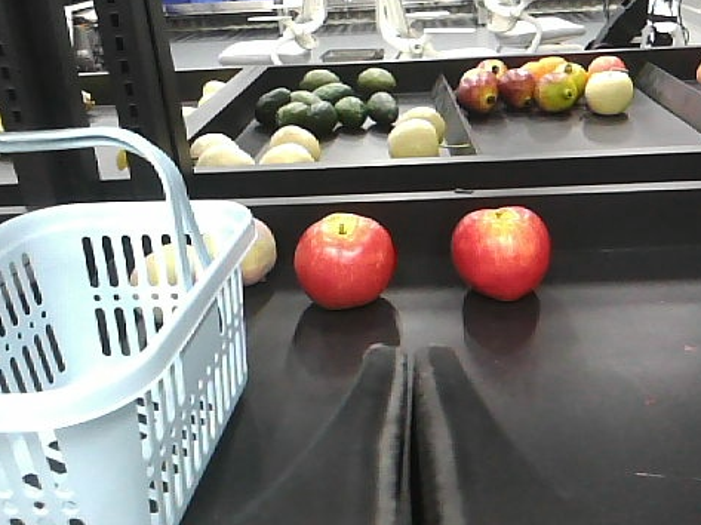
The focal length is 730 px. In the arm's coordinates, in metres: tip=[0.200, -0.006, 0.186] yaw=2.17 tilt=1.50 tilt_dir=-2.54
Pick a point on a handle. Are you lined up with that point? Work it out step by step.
Handle: at (8, 140)
Where the gripper would land if lowered straight down: below the picture
Offset right in the picture: about -0.225 m
Offset up in the picture: about 0.305 m
Picture right, in the arm's axes = (cos(yaw), sin(yaw)) = (cos(2.17), sin(2.17)) = (-0.564, 0.826)
Picture up, in the arm's axes = (-sin(yaw), cos(yaw)) = (-0.826, -0.564)
Move = offset right * picture right + offset up * picture up = -0.225 * (-0.564, 0.826) + 0.305 * (-0.826, -0.564) = (-0.125, -0.358) m
Target = tip + move = (0.200, -0.006) + (-0.125, -0.358) = (0.075, -0.364) m
Distance to move = sqrt((-0.125)^2 + (-0.358)^2) = 0.379 m
Lined up (within 0.02 m)? 0.379 >= 0.02, so no
